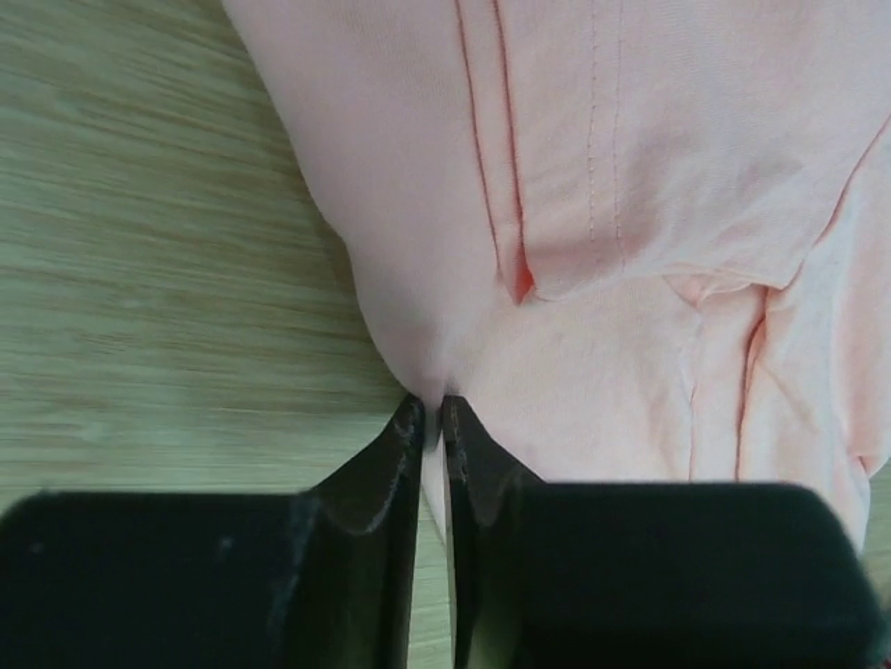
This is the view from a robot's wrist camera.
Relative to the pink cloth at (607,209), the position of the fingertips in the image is lower.
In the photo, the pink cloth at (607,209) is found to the right of the gripper.
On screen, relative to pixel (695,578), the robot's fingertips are higher.
